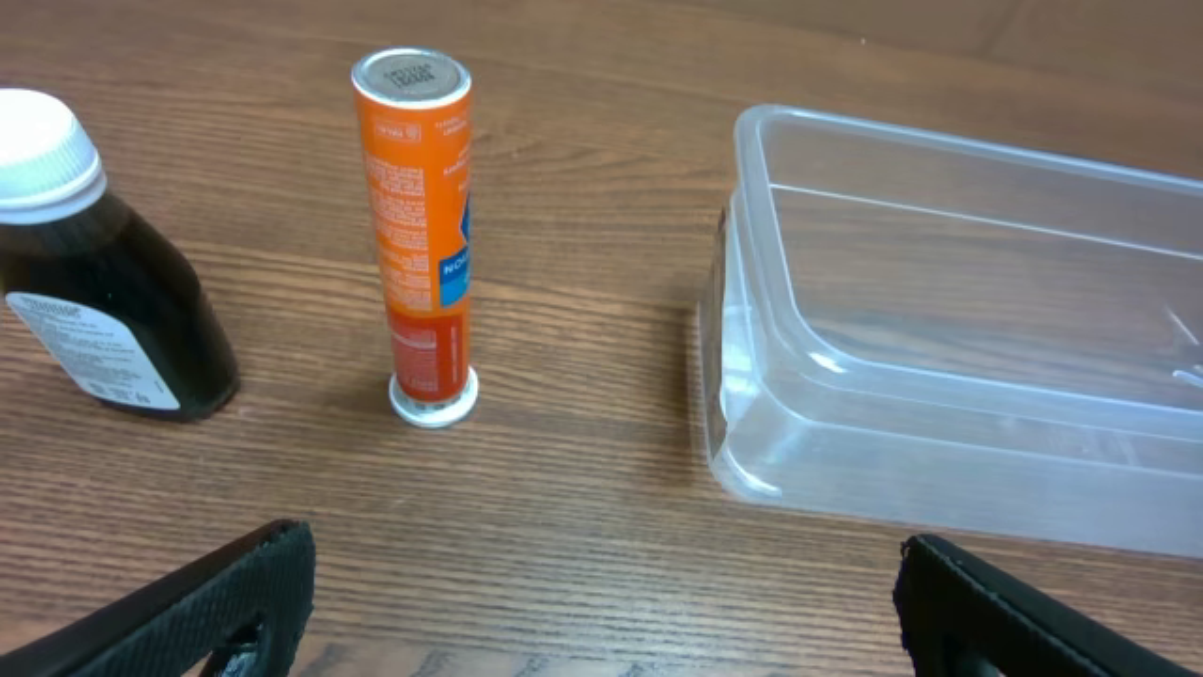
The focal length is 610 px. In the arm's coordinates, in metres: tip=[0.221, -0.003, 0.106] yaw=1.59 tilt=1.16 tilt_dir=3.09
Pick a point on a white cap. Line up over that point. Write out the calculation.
White cap: at (51, 172)
Spot straight below the gripper: below the image
Offset right in the image ≈ -0.135 m
Offset up in the image ≈ 0.092 m
Image right, in the arm's axes = (cos(yaw), sin(yaw)) = (cos(1.59), sin(1.59)) = (-0.019, 1.000)
Image up, in the arm's axes = (-sin(yaw), cos(yaw)) = (-1.000, -0.019)
Move = offset right × image right + offset up × image up = -0.135 × (-0.019, 1.000) + 0.092 × (-1.000, -0.019) = (-0.089, -0.137) m
Goal = tip + move = (0.221, -0.003) + (-0.089, -0.137) = (0.132, -0.140) m
Distance to move = √((-0.089)² + (-0.137)²) = 0.163 m
Already lined up (within 0.02 m)? 0.163 ≥ 0.02, so no
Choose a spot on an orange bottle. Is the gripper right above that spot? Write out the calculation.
Orange bottle: at (410, 81)
Spot straight below the gripper: below the image
Offset right in the image ≈ -0.049 m
Offset up in the image ≈ 0.101 m
Image right, in the arm's axes = (cos(yaw), sin(yaw)) = (cos(1.59), sin(1.59)) = (-0.019, 1.000)
Image up, in the arm's axes = (-sin(yaw), cos(yaw)) = (-1.000, -0.019)
Move = offset right × image right + offset up × image up = -0.049 × (-0.019, 1.000) + 0.101 × (-1.000, -0.019) = (-0.100, -0.051) m
Goal = tip + move = (0.221, -0.003) + (-0.100, -0.051) = (0.121, -0.054) m
Distance to move = √((-0.100)² + (-0.051)²) = 0.112 m
Lined up (within 0.02 m)? 0.112 ≥ 0.02, so no
